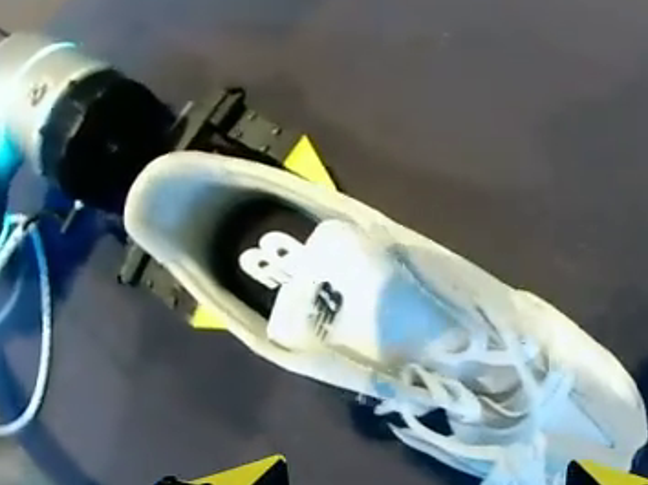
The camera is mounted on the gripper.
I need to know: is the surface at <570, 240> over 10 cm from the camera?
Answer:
Yes
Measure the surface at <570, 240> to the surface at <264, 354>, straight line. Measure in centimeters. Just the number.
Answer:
19.2
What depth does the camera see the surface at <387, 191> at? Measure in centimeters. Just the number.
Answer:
24.4
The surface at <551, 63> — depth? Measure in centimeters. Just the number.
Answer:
22.9
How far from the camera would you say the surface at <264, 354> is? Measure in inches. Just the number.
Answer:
5.8
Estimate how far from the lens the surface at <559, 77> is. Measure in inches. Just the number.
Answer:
8.9
